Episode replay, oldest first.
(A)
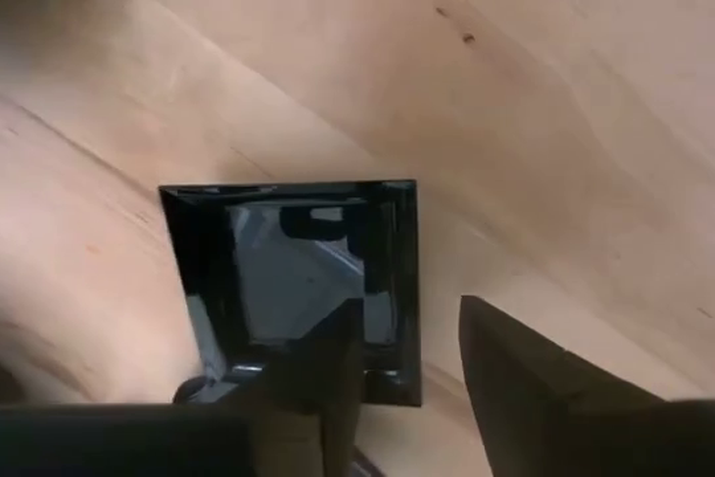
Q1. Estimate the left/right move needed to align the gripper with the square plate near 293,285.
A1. left by 3.4cm

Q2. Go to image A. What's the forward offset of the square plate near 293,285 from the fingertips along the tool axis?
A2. ~1.6cm

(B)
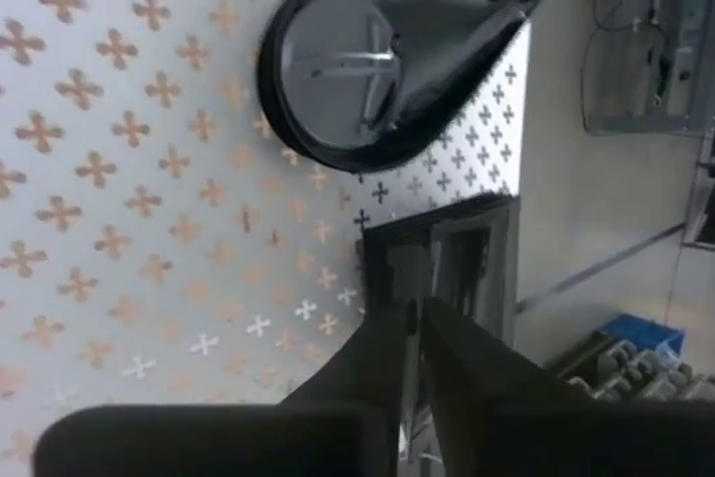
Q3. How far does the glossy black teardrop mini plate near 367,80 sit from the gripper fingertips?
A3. ~6.1cm

